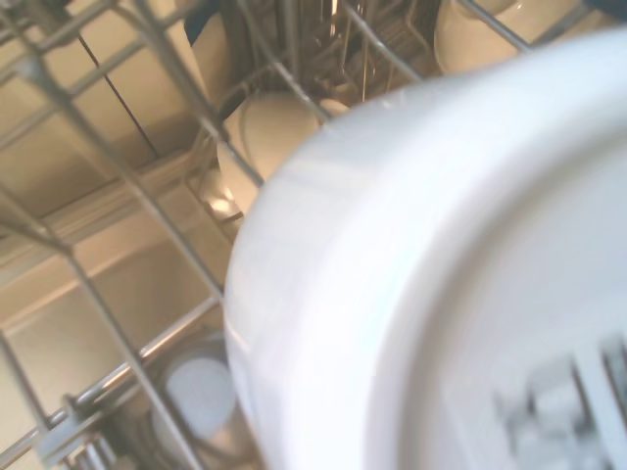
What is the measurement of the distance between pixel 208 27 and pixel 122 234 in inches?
7.46

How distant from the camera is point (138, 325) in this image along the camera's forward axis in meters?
0.511

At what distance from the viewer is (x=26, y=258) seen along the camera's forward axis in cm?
48.4

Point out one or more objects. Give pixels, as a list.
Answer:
- mug (411, 294)

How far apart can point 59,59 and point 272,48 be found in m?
0.164

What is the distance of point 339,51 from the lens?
0.526 meters

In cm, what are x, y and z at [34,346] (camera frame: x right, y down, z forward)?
(-23.5, 8.8, 48.6)

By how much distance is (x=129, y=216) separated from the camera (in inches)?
20.33

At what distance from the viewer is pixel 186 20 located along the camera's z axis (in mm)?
448

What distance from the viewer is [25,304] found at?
0.487 m

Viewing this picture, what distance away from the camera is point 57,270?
492 mm

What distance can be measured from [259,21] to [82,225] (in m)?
0.227

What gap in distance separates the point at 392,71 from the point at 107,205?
0.282m

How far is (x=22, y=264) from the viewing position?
48.2cm

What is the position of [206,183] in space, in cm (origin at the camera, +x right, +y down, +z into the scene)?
(-10.2, -4.9, 51.9)
